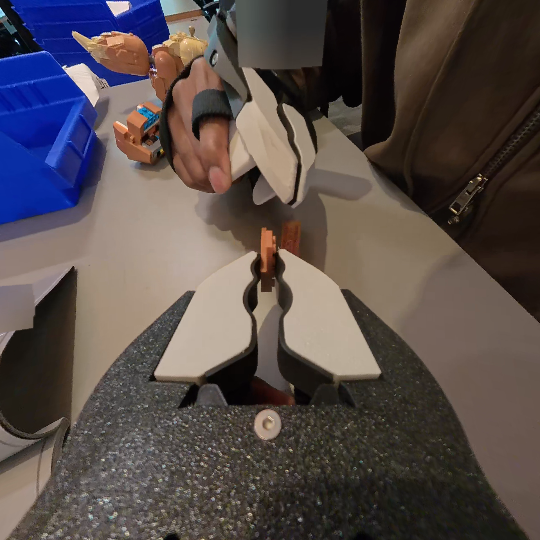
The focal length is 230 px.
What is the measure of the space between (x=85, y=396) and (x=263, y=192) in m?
0.193

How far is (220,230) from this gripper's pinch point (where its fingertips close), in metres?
0.106

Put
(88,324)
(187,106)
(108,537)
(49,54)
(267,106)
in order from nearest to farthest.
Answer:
(108,537), (267,106), (187,106), (88,324), (49,54)

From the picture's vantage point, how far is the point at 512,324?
157mm

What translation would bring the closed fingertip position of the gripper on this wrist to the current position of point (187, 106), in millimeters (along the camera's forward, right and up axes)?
(22, -60, 110)

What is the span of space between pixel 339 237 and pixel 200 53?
0.412 metres

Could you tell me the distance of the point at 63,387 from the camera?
160 millimetres

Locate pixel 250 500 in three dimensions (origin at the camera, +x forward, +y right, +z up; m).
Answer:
(0.040, -0.003, -0.040)

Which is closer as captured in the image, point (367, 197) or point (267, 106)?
point (267, 106)

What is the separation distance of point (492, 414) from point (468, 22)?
0.766 ft

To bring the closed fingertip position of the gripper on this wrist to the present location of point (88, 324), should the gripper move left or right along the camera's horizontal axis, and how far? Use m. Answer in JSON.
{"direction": "left", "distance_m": 0.149}

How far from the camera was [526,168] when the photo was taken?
0.500ft

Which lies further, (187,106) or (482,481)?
(187,106)

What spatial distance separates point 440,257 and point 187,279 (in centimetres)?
21.9

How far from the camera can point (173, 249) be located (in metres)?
0.224

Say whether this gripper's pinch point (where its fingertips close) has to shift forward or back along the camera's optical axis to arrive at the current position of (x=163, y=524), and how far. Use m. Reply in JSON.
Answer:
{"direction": "back", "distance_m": 0.107}

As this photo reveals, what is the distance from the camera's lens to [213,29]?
0.138 meters

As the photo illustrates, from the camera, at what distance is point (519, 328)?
155 mm

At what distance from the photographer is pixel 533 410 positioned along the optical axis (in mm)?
130

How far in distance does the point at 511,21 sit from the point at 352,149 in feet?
0.540

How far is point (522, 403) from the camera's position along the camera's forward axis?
5.21 inches

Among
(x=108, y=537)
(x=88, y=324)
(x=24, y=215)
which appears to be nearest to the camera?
(x=108, y=537)

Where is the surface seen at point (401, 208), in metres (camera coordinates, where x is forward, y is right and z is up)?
(0.227, 0.131, 0.061)

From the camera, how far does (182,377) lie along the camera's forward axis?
0.207 feet

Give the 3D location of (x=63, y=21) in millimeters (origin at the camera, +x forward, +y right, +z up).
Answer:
(561, -512, 616)

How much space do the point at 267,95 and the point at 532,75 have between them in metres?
0.160
